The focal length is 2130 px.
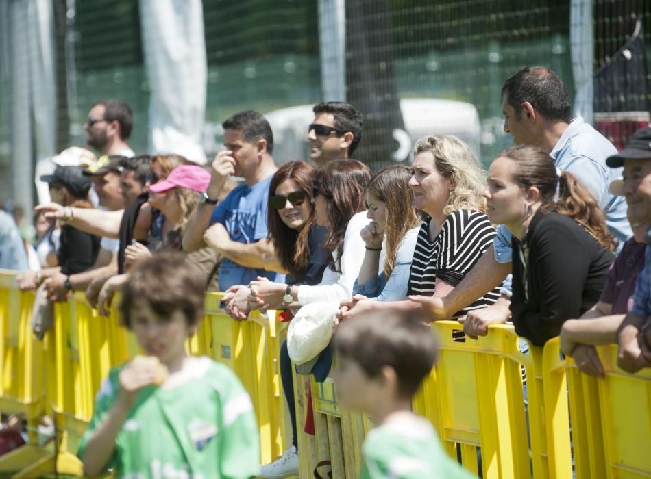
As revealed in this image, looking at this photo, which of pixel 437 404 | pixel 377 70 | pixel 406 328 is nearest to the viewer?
pixel 406 328

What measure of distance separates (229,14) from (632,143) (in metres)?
23.7

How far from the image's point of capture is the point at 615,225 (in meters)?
9.41

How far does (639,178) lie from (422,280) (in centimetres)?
234

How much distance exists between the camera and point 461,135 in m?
22.1

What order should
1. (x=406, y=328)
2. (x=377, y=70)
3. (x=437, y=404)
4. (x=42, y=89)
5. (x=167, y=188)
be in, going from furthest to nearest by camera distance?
(x=42, y=89) > (x=377, y=70) > (x=167, y=188) > (x=437, y=404) > (x=406, y=328)

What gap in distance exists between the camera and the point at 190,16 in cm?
2102

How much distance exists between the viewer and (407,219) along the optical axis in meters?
9.70

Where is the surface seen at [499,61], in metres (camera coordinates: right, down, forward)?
(1.82, -1.86, 22.23)

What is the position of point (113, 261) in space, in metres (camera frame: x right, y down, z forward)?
(-1.52, 0.16, 15.22)

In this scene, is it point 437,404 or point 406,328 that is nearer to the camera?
point 406,328

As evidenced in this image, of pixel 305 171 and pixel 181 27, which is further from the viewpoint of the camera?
pixel 181 27

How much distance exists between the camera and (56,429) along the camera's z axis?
15.9m

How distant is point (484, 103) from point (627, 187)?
1403cm

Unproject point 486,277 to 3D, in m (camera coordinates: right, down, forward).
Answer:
(0.65, 0.15, 8.55)

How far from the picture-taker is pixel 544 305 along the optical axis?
7496 mm

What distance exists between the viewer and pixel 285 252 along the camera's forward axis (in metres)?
11.5

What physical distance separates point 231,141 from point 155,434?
769cm

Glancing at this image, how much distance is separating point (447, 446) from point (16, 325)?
8.93 m

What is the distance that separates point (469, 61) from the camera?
22812 mm

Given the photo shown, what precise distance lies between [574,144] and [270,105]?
24701 mm

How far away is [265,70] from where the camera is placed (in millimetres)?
34156

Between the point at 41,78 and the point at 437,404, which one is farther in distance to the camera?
the point at 41,78
